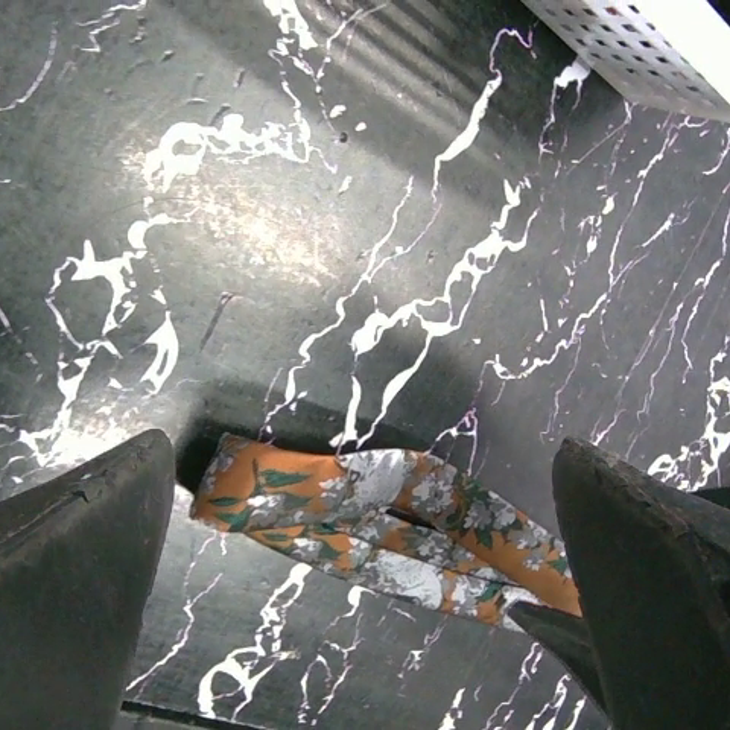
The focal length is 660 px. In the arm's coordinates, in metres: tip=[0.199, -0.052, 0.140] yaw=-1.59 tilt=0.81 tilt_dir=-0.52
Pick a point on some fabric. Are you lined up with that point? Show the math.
Fabric: at (380, 516)
Spot straight below the gripper: (219, 359)
Error right in the picture ≈ 0.069 m
Error up in the picture ≈ -0.077 m
Picture right, in the arm's axes = (cos(yaw), sin(yaw)) = (cos(-1.59), sin(-1.59)) = (-0.019, -1.000)
Picture up, in the arm's axes = (-sin(yaw), cos(yaw)) = (1.000, -0.019)
Move = error right × picture right + error up × picture up = 0.069 × (-0.019, -1.000) + (-0.077) × (1.000, -0.019) = (-0.078, -0.068) m
Goal = tip + move = (0.199, -0.052) + (-0.078, -0.068) = (0.121, -0.120) m
Distance to move = √((-0.078)² + (-0.068)²) = 0.103 m
Lined up (within 0.02 m)? 0.103 ≥ 0.02, so no
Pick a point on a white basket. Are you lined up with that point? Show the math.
White basket: at (641, 53)
Spot straight below the gripper: (219, 359)
Error right in the picture ≈ 0.162 m
Error up in the picture ≈ 0.121 m
Picture right, in the arm's axes = (cos(yaw), sin(yaw)) = (cos(-1.59), sin(-1.59)) = (-0.019, -1.000)
Picture up, in the arm's axes = (-sin(yaw), cos(yaw)) = (1.000, -0.019)
Move = error right × picture right + error up × picture up = 0.162 × (-0.019, -1.000) + 0.121 × (1.000, -0.019) = (0.118, -0.164) m
Goal = tip + move = (0.199, -0.052) + (0.118, -0.164) = (0.317, -0.216) m
Distance to move = √(0.118² + (-0.164)²) = 0.202 m
Lined up (within 0.02 m)? 0.202 ≥ 0.02, so no
